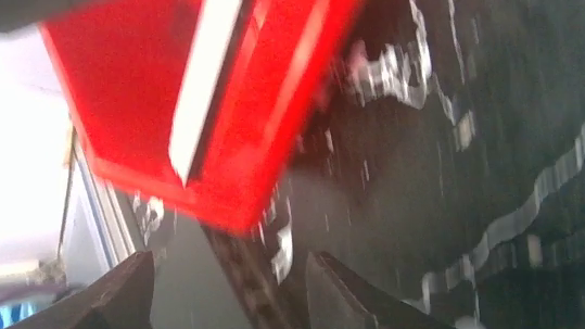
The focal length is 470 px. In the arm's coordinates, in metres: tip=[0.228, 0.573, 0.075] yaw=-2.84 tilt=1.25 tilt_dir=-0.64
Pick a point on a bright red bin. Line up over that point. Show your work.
Bright red bin: at (121, 40)
Where the gripper would land: (353, 250)
Offset right in the picture: about -0.090 m
Offset up in the picture: about 0.095 m
Picture right, in the arm's axes = (cos(yaw), sin(yaw)) = (cos(-2.84), sin(-2.84)) = (-0.955, -0.297)
Picture up, in the arm's axes = (-sin(yaw), cos(yaw)) = (0.297, -0.955)
Move = offset right * picture right + offset up * picture up = -0.090 * (-0.955, -0.297) + 0.095 * (0.297, -0.955) = (0.114, -0.064) m
New position = tip + move = (0.228, 0.573) + (0.114, -0.064) = (0.342, 0.509) m
Length of the move = sqrt(0.114^2 + (-0.064)^2) = 0.131 m
Lined up to begin with (within 0.02 m)? 0.131 >= 0.02, so no
